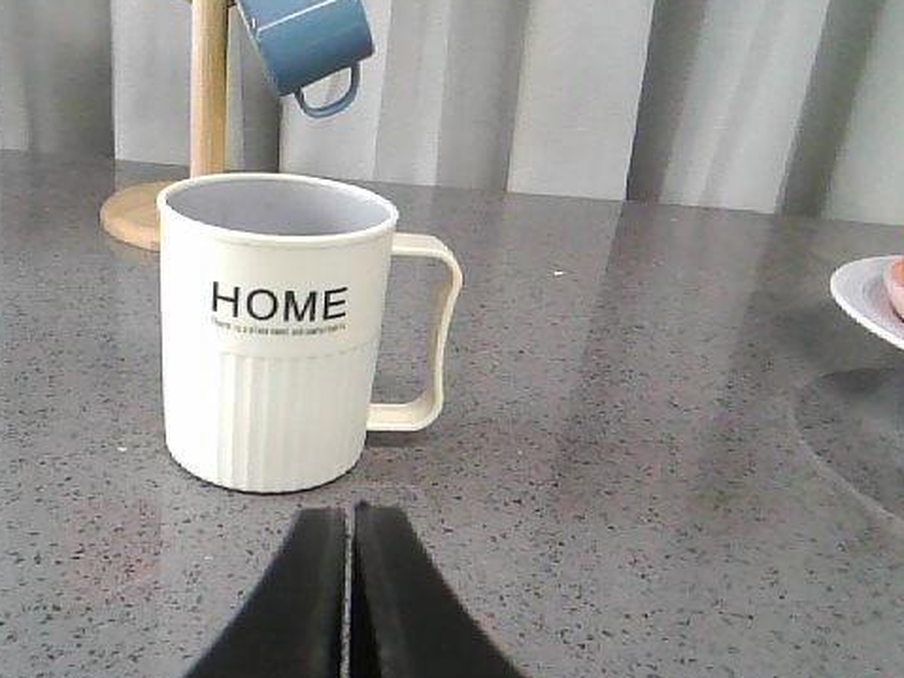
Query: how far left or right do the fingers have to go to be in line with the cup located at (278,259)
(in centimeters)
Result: left 2.3 cm
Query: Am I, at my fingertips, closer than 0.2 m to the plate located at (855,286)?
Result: no
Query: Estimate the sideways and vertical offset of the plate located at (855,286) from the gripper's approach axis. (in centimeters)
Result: right 26.2 cm; down 6.6 cm
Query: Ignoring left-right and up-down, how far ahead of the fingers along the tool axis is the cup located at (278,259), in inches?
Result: 7.1 in
